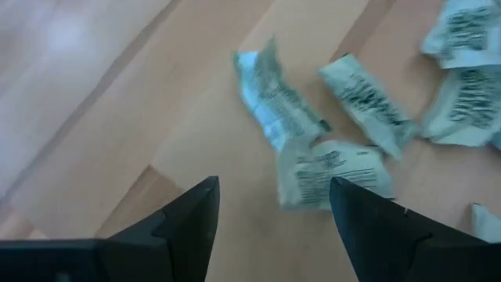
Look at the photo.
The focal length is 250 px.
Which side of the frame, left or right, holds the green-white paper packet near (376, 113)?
Right
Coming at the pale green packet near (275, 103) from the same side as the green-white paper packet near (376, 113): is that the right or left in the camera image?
Right
